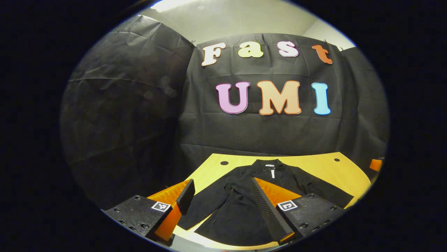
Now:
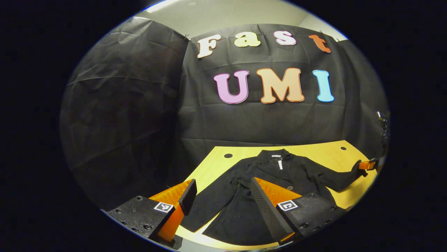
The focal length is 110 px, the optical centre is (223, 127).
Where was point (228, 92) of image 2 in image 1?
[228, 102]
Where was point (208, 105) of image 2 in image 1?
[208, 113]
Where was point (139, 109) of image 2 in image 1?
[143, 113]
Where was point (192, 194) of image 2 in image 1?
[190, 194]
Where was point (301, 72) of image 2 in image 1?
[300, 85]
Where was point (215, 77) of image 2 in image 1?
[217, 87]
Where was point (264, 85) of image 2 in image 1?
[263, 97]
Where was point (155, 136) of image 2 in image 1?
[156, 140]
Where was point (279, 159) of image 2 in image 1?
[272, 169]
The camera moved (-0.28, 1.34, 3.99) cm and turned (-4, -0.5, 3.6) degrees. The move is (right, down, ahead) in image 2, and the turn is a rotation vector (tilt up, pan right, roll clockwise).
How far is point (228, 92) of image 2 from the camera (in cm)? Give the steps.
In image 1: (228, 102)
Lens distortion: too large to triangulate
Estimated depth ≈ 86.9 cm
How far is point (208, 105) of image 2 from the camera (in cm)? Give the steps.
In image 1: (208, 113)
Lens distortion: small
Without the rotation = (208, 113) rotated by (4, 0.5, -3.6) degrees = (208, 106)
Parallax in y = 106 - 105 = 1 px, too small to triangulate
Estimated depth ≈ 95.2 cm
